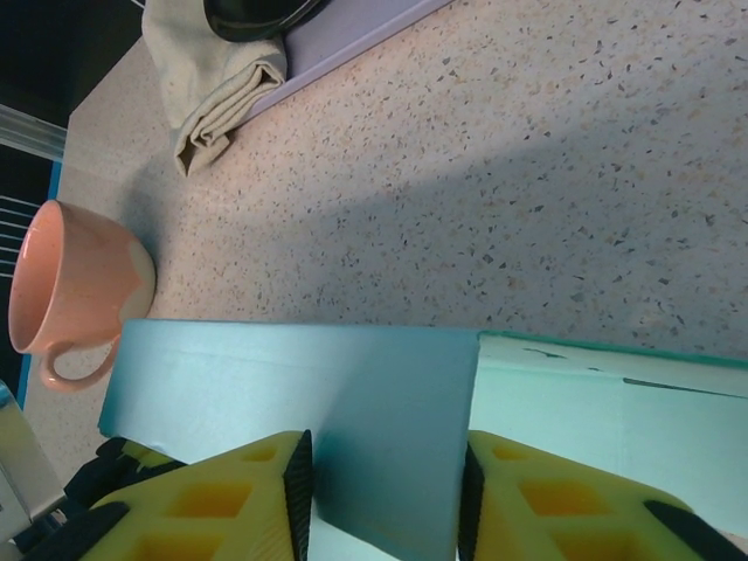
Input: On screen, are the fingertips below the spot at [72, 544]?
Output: No.
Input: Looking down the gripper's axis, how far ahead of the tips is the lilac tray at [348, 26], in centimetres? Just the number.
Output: 24.5
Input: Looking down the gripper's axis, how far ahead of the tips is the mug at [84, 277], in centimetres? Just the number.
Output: 22.0
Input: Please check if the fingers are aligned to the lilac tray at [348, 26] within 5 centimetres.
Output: No.
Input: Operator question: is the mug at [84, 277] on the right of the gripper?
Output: No.
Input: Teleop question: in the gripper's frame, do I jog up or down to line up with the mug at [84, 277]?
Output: down
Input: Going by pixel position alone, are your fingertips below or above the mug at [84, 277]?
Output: Below.
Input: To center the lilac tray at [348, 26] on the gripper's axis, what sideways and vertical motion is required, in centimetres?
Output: left 1.9 / up 9.1
